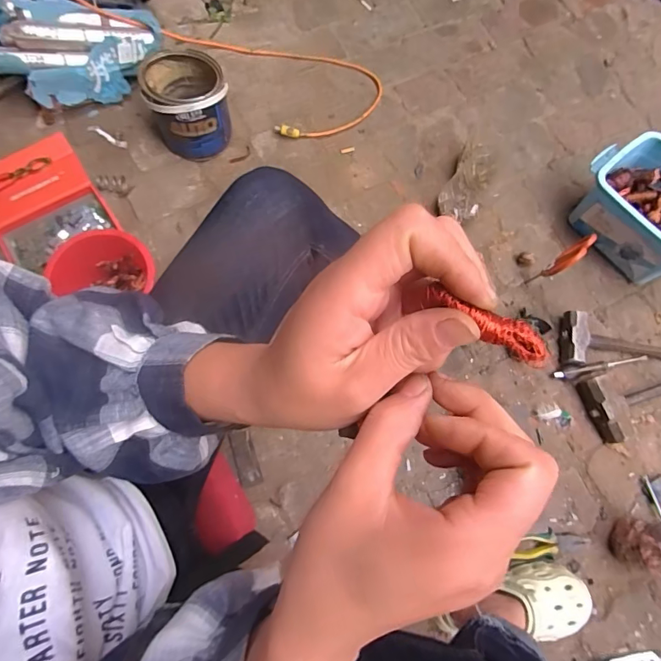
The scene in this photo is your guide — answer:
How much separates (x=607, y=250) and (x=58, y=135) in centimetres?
122.7

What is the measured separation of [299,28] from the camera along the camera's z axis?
1066 mm

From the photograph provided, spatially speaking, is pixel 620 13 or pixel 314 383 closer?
pixel 314 383

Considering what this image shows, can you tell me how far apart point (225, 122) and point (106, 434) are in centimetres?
82.8

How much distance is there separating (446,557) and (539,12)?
138.3 centimetres

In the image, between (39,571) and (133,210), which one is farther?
(133,210)

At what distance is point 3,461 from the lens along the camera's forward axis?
10.00 inches

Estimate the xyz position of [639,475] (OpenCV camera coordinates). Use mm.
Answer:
(564, 264, 777)

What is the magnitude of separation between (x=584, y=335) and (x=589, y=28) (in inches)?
32.39

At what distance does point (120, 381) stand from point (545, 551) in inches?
30.30

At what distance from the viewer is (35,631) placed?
23.5 cm

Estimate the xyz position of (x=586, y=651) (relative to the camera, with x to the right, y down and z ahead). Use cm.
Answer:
(41.7, 52.4, 69.6)

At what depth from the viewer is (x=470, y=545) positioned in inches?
5.81

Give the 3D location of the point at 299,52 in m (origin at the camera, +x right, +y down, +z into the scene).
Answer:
(-0.077, -0.686, 1.051)

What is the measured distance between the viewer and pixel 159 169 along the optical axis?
0.96 meters

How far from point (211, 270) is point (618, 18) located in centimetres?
126.8

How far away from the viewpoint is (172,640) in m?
0.26

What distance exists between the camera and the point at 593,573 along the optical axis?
0.73 meters

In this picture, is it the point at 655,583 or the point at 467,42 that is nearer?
the point at 655,583

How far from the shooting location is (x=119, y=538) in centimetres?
36.9

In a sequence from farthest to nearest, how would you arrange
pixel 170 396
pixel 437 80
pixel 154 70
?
pixel 437 80, pixel 154 70, pixel 170 396

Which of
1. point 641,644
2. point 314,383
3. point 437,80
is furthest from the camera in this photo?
point 437,80

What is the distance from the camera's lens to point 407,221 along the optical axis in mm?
154
